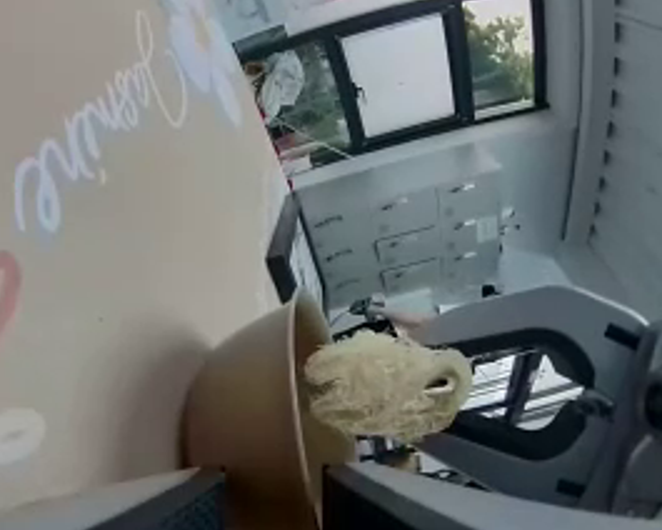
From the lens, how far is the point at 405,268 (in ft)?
9.201

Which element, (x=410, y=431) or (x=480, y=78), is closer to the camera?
(x=410, y=431)

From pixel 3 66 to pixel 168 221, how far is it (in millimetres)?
90

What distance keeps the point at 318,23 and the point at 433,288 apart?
2.110 m

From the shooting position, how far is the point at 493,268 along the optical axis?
2920mm

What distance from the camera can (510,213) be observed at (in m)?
2.656

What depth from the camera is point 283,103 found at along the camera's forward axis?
2496 millimetres

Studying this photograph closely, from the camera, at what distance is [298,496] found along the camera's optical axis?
101mm

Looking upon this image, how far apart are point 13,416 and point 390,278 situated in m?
2.833

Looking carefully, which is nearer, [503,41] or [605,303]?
[605,303]

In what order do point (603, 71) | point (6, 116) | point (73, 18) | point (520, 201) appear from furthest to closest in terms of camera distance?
1. point (520, 201)
2. point (603, 71)
3. point (73, 18)
4. point (6, 116)

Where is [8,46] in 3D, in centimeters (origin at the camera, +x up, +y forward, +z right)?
(6.5, 7.6, -8.9)

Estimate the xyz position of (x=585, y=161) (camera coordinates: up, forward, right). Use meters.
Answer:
(0.830, 2.762, 2.050)

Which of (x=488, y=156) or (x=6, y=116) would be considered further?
(x=488, y=156)

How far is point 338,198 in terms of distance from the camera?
99.95 inches

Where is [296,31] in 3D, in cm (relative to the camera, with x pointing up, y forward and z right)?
(158.8, 233.9, -20.0)

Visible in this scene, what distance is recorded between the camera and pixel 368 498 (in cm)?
8.3

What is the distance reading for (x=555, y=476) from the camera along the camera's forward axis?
5.69 inches

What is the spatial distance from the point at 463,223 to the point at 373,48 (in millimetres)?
1362

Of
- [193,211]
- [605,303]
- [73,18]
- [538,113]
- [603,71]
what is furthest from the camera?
[538,113]

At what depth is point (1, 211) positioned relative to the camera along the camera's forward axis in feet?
0.227

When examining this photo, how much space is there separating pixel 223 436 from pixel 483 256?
9.752 ft

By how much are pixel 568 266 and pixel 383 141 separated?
2.060m
